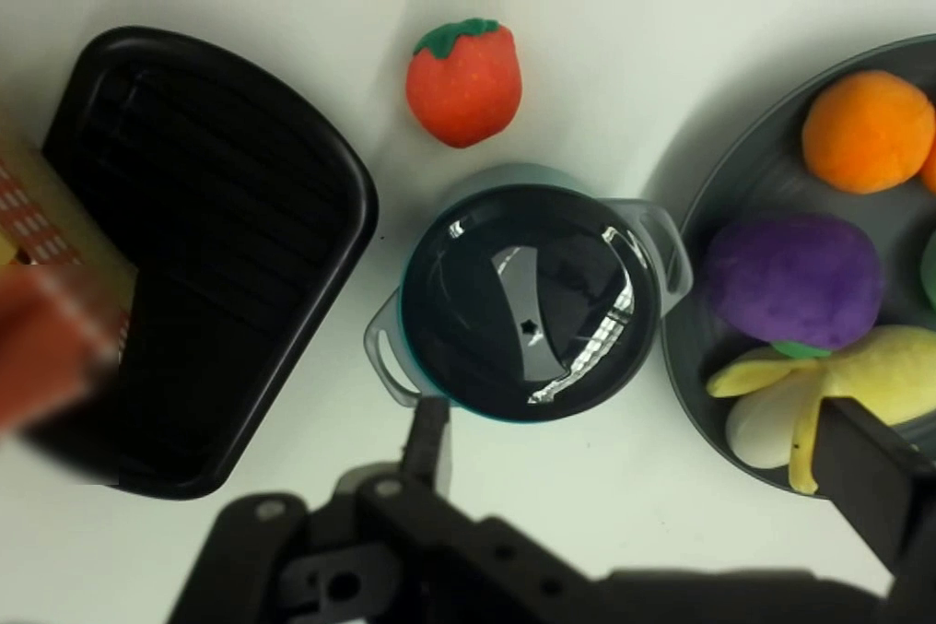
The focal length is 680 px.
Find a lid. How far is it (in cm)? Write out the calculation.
Pixel: (482, 313)
Opposite edges: (411, 257), (647, 349)
Span in the image = sqrt((647 - 411)**2 + (349 - 257)**2) = 253 px
Actual span ~ 11.2 cm
Depth = focal length * actual span / span in the image = 680 * 11.2 / 253 = 30.1 cm
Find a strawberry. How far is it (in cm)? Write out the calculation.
Pixel: (463, 88)
Opposite edges: (406, 96), (521, 72)
Span in the image = sqrt((521 - 406)**2 + (96 - 72)**2) = 117 px
Actual span ~ 5.3 cm
Depth = focal length * actual span / span in the image = 680 * 5.3 / 117 = 30.8 cm
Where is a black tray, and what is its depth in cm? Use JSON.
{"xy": [348, 240], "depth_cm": 34.3}
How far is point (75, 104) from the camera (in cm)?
31.9
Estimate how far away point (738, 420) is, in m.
0.375
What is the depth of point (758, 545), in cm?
45.9
